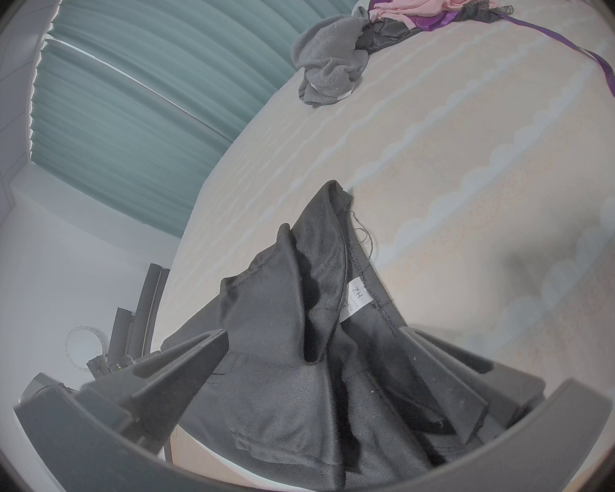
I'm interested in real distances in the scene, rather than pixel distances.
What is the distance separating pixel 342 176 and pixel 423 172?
8.1 cm

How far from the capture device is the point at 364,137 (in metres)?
0.179

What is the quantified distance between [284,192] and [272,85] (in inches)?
56.95

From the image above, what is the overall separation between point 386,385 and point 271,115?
788 mm

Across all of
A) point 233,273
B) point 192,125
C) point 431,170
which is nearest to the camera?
point 431,170

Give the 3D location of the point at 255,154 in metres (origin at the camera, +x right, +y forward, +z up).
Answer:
(-0.148, 0.479, 0.257)

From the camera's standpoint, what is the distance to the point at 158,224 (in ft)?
6.939

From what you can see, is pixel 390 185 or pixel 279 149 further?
pixel 279 149

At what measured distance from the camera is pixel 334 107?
0.850 ft

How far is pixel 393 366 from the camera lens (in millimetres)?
82

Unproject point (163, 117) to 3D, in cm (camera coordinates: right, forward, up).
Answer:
(-125.2, 114.2, 110.2)

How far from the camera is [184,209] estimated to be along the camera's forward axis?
199.5 cm

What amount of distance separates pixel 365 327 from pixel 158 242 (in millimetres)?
2863

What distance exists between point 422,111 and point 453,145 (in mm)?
62

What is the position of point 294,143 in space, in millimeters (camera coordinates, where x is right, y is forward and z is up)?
(-23, 304, 183)

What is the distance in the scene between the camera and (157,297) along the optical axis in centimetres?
172.5

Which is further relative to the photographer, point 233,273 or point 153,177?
point 153,177

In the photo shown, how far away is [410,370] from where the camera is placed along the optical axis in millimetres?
75

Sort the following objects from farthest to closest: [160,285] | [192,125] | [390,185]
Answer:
[160,285], [192,125], [390,185]

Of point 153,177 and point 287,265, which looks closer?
point 287,265

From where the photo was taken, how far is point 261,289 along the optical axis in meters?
0.174

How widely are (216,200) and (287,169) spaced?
0.448 meters

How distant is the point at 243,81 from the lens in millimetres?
1059
